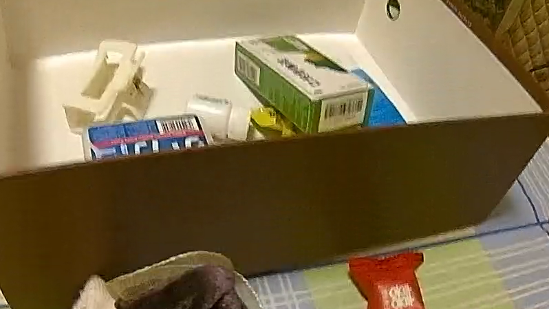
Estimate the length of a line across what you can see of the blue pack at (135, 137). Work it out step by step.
True size ~ 7.7 cm
Edges: (88, 143), (204, 130)
Apparent size = sqrt((204 - 88)**2 + (143 - 130)**2) = 117 px
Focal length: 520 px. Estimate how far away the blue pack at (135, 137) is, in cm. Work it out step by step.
Depth = focal length * true size / apparent size = 520 * 7.7 / 117 = 34.2 cm
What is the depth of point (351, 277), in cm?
32.5
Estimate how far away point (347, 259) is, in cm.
33.3
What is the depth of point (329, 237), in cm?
30.2
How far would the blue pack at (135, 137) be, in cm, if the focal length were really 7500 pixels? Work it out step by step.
Depth = focal length * true size / apparent size = 7500 * 7.7 / 117 = 493.6 cm
